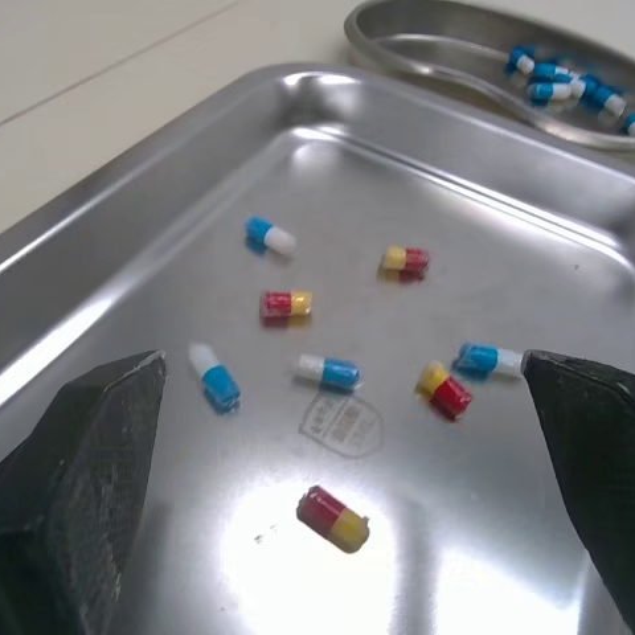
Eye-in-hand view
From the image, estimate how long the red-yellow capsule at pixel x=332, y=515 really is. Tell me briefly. About 1.8 cm, I think.
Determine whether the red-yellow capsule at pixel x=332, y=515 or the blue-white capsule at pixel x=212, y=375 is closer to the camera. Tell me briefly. the red-yellow capsule
